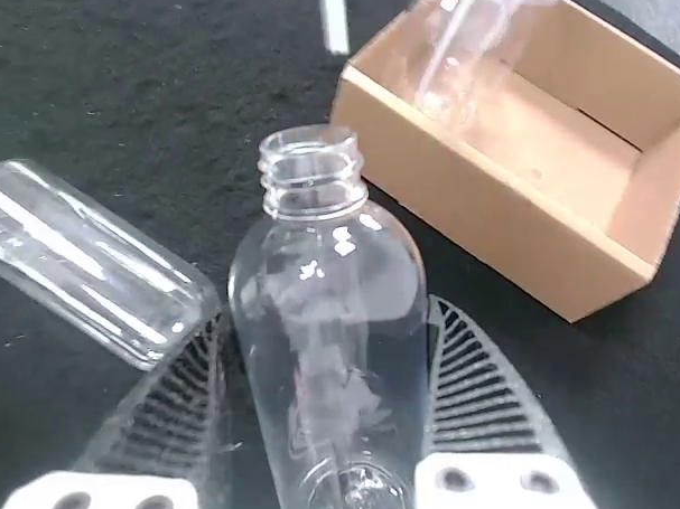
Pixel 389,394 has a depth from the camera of 11.8 cm.
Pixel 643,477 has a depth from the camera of 21.8 cm.
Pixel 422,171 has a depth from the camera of 24.1 cm.
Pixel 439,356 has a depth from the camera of 10.9 cm.
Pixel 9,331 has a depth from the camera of 19.0 cm.
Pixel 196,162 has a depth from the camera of 24.2 cm.
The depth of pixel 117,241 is 20.9 cm.
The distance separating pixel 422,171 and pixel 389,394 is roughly 14.5 cm.
